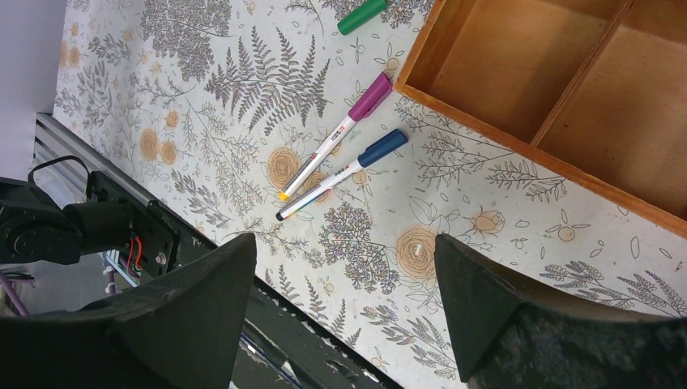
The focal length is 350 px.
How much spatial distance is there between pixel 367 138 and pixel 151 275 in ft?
1.08

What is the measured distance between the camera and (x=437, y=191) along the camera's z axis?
25.9 cm

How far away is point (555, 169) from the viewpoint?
0.591ft

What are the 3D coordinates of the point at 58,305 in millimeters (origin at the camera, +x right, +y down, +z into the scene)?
(-488, 180, 589)

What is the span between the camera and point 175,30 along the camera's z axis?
39.2cm

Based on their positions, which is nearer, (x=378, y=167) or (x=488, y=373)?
(x=488, y=373)

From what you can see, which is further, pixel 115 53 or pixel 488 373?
pixel 115 53

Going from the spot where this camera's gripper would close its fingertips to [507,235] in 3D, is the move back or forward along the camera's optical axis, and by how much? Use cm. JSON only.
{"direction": "forward", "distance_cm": 8.8}

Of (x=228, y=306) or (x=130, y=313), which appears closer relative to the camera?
(x=130, y=313)

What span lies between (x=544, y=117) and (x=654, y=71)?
0.06 meters

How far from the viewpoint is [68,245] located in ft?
1.21

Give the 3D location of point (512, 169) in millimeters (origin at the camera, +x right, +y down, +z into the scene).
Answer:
(110, -19, 233)

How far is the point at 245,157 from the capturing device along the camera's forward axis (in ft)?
1.15

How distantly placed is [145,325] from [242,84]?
1.042 ft

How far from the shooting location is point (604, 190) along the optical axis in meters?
0.17

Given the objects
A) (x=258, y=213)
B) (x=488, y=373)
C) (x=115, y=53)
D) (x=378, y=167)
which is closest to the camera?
(x=488, y=373)

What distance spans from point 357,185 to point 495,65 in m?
0.13

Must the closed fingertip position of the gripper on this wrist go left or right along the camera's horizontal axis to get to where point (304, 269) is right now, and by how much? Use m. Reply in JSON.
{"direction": "left", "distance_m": 0.038}

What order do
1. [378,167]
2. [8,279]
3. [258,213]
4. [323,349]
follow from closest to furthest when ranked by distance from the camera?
[378,167], [323,349], [258,213], [8,279]

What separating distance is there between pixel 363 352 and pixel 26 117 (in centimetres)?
65.7

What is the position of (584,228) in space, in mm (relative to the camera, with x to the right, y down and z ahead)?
(147, 19, 215)

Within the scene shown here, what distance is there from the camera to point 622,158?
201 millimetres

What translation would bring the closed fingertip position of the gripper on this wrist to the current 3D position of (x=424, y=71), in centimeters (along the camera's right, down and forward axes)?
(5.1, -10.0, 7.9)

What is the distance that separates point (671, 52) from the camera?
187mm

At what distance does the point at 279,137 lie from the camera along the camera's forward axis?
329 millimetres

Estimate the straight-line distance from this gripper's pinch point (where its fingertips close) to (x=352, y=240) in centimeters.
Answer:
15.0

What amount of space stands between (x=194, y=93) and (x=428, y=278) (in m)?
0.31
